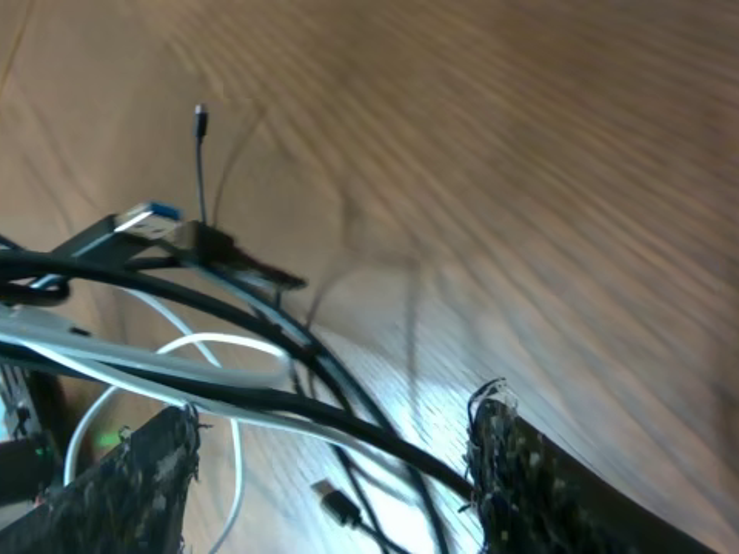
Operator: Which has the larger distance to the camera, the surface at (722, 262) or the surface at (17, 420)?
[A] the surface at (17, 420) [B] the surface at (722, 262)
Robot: [A]
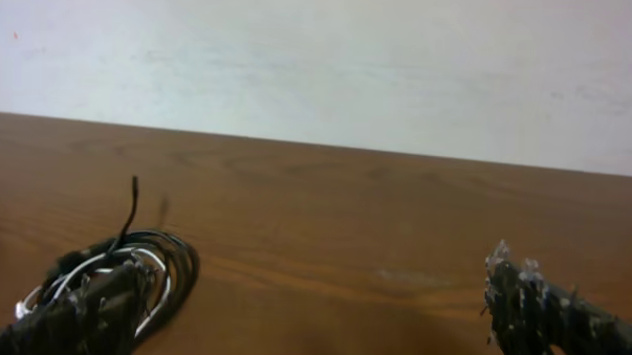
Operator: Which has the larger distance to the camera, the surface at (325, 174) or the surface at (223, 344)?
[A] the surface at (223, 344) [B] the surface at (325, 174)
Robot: [B]
